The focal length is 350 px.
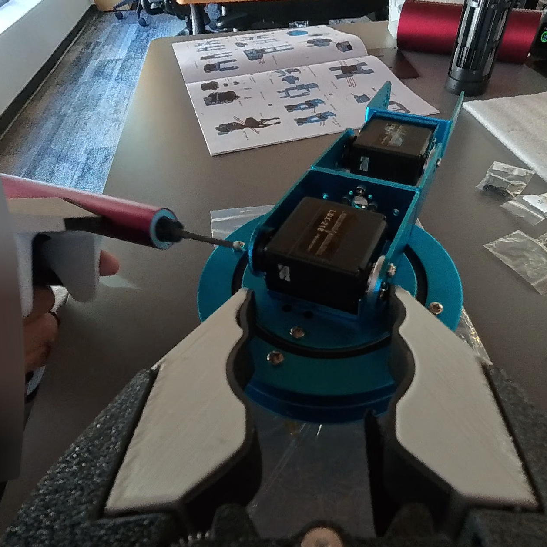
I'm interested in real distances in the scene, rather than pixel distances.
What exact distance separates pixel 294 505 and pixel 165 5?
10.418 ft

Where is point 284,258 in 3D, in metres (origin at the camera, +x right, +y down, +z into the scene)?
(0.006, -0.004, 0.138)

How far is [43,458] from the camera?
198mm

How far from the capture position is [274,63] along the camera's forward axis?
1.929ft

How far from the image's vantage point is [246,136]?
44.2 cm

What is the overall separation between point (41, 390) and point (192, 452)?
20.6 cm

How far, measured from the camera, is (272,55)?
595 mm

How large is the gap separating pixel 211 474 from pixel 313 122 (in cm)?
44.9

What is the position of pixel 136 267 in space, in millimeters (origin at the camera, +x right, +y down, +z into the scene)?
(-104, 0, 301)

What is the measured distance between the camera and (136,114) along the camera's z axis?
1.686ft

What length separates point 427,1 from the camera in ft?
1.87

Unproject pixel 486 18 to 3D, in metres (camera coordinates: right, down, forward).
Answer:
(0.256, -0.295, 0.427)

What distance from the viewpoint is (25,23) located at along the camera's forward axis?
2.99 m

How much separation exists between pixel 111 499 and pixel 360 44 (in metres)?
0.69

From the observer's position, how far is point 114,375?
0.755 feet

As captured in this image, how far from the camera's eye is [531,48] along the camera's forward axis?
0.51 meters

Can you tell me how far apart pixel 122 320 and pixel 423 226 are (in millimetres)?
249
